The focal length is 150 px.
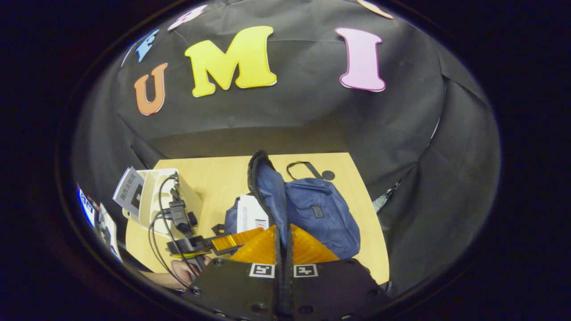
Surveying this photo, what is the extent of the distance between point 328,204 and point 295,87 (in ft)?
1.524

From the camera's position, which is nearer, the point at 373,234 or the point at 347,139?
the point at 373,234

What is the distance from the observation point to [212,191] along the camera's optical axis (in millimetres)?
572

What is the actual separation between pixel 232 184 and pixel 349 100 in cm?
59.7

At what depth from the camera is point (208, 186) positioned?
593 mm

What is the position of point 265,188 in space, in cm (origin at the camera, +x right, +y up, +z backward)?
(-1.8, -1.7, -15.5)

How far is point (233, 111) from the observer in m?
0.520

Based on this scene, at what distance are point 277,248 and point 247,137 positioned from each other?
0.594 meters

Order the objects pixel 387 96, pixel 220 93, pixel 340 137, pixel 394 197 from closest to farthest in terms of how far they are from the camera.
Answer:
pixel 387 96
pixel 220 93
pixel 340 137
pixel 394 197

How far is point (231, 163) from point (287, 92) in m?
0.452

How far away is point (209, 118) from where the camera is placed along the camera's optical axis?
1.781 feet

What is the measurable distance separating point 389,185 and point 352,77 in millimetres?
812

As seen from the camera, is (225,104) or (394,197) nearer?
(225,104)

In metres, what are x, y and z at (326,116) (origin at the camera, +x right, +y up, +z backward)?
(0.167, 0.254, -0.509)

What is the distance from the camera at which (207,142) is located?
647 mm

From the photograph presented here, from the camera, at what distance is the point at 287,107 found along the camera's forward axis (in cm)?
49.4

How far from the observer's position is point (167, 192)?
0.366m

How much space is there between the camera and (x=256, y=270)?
64 millimetres

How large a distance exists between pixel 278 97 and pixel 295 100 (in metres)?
0.063

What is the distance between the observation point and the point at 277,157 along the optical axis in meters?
0.705

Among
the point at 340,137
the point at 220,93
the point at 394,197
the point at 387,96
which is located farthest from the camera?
the point at 394,197

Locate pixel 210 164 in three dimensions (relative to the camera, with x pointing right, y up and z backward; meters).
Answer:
(-0.374, 0.057, -0.697)

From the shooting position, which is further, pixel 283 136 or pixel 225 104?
pixel 283 136
